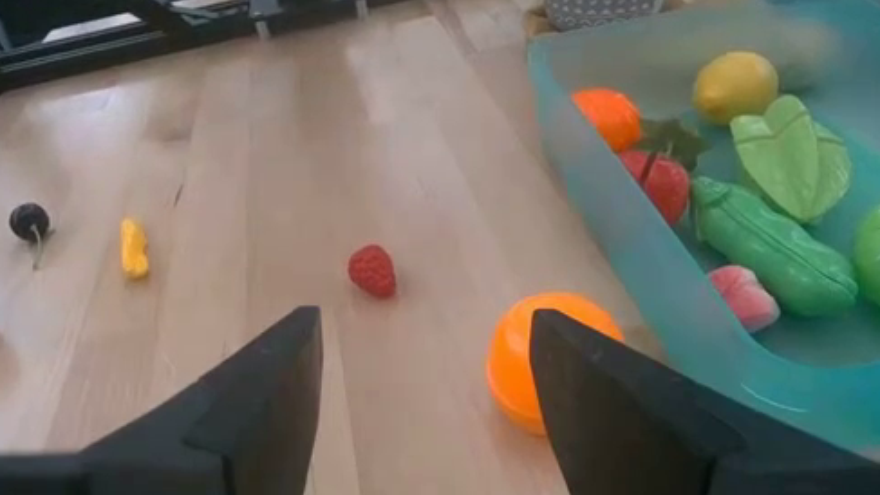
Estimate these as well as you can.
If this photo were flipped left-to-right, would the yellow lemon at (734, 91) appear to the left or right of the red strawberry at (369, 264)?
left
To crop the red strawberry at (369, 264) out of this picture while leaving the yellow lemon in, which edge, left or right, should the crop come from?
left
